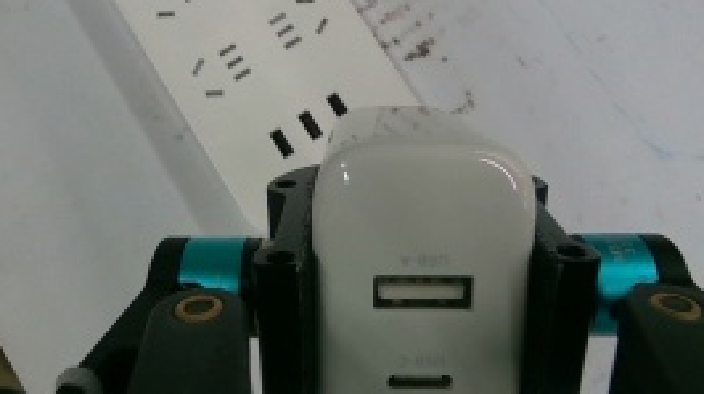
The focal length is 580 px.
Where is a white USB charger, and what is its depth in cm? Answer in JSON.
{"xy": [424, 305], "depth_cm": 8.3}
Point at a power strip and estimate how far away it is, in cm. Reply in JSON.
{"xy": [231, 9], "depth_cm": 24.8}
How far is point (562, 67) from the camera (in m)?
0.268
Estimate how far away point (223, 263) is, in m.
0.087
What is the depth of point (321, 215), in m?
0.082
